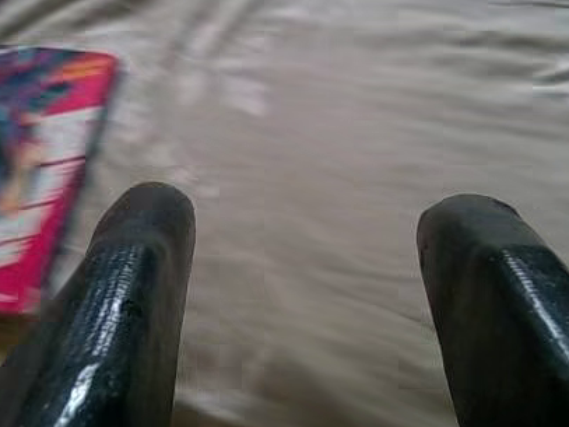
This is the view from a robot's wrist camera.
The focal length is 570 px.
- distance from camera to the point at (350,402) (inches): 12.9
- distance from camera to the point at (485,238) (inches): 3.1
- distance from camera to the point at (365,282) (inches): 13.8
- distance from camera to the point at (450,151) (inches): 15.7
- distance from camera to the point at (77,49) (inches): 17.5
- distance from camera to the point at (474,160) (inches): 15.5
